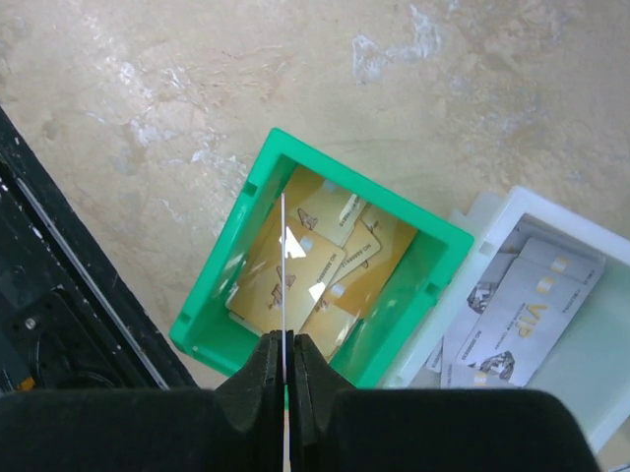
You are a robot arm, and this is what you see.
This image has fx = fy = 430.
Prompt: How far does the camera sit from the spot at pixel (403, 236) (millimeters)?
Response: 300

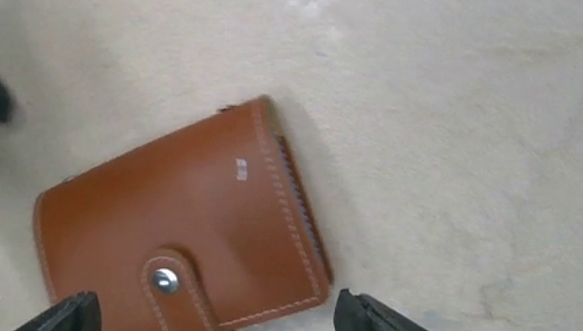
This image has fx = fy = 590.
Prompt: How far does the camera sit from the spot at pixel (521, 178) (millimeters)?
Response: 203

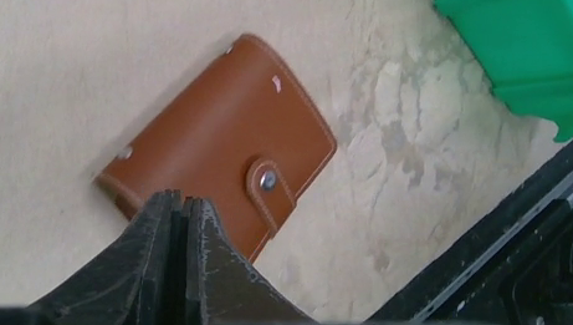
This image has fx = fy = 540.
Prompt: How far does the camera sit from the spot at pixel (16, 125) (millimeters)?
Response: 200

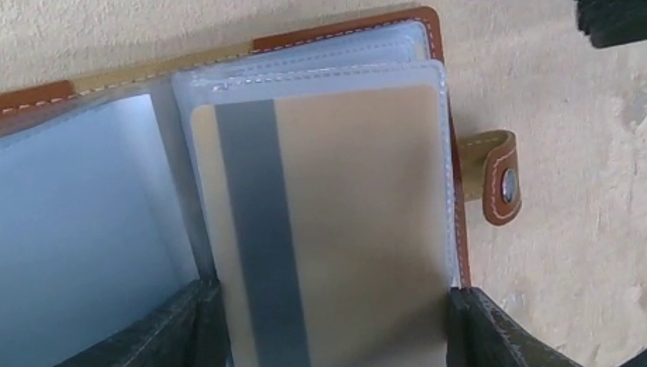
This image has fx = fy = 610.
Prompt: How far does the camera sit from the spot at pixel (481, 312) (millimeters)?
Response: 113

